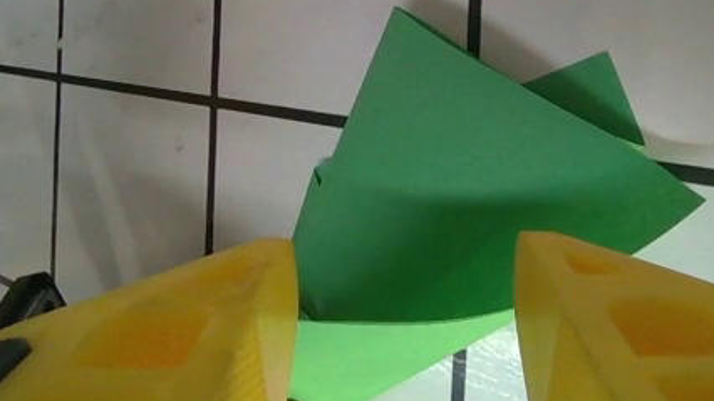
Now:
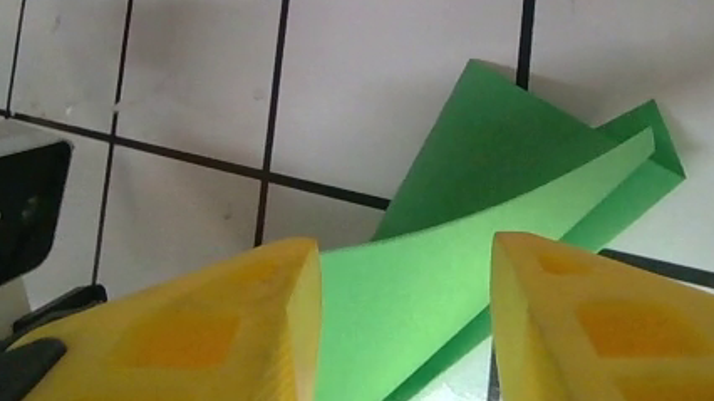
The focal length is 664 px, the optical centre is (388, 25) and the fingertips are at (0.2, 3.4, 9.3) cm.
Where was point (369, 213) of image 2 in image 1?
[322, 132]
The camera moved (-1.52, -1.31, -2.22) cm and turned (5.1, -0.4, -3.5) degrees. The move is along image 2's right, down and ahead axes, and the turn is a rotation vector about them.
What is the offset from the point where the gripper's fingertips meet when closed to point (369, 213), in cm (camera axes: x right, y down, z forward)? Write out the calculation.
In image 1: (322, 132)
Lens distortion: small
With the camera's turn undone = (322, 132) rotated by (-5.1, 0.4, 3.5) degrees = (317, 189)
Disparity in x = 317 - 369 = -52 px
Pixels from centre = 317 - 388 = -71 px
Depth = (focal length * move right - pixels from centre * move ahead) / disparity = (664 * (-1.52) - (-71) * (-2.22)) / (-52) = (-1009.28 - 157.62) / (-52) = -1166.9 / (-52) = 22.4 cm
Right of the camera = (x - centre x) * depth / focal length = (369 - 388) * 22.4 / 664 = -0.6 cm
Down from the camera = (y - centre y) * depth / focal length = (213 - 25) * 22.4 / 664 = 6.3 cm
Offset = (right, down, depth) - fingertips = (-0.6, 6.3, 22.4) - (0.2, 3.4, 9.3) = (-0.8, 2.9, 13.1) cm
Between the fingers? no
